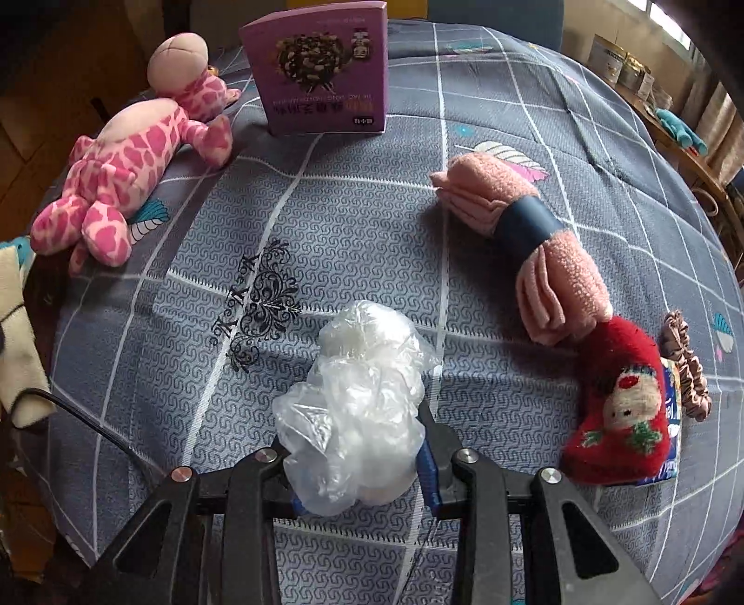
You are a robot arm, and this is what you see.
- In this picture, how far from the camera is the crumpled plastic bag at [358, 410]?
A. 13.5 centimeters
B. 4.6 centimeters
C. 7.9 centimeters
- C.
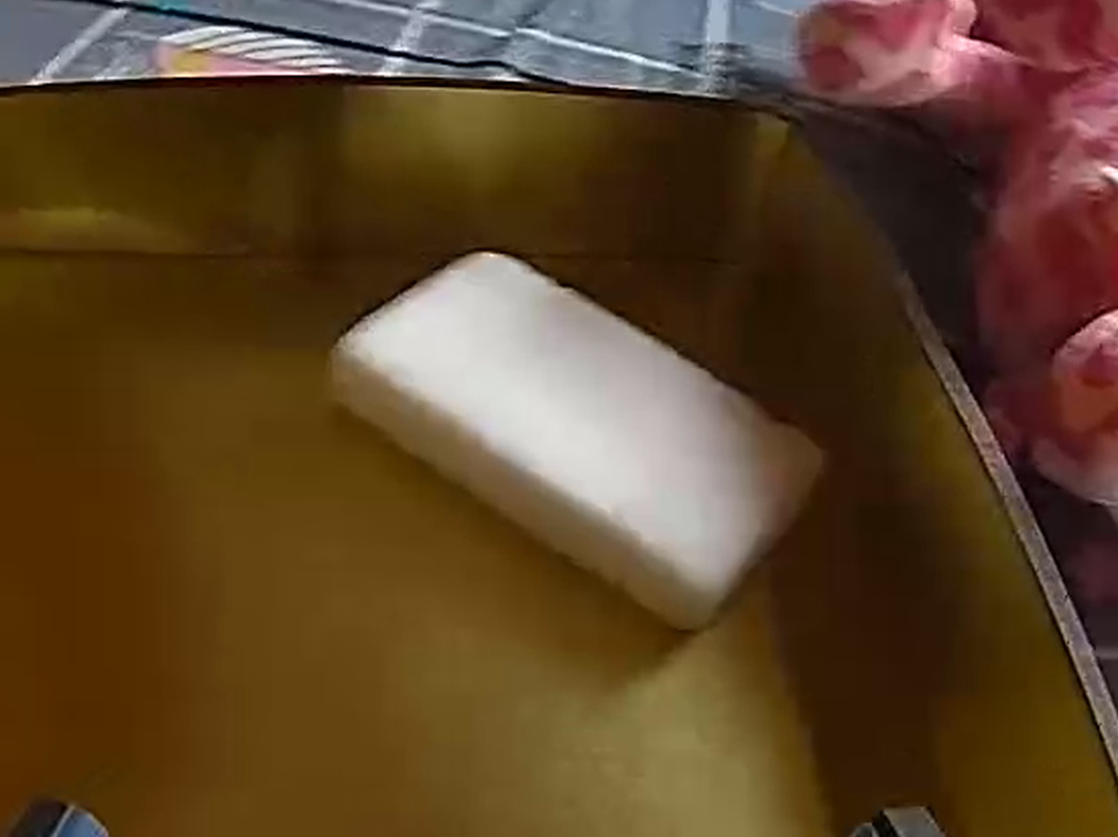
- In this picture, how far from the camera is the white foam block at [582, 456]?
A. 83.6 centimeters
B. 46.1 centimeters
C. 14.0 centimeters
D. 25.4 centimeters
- D.
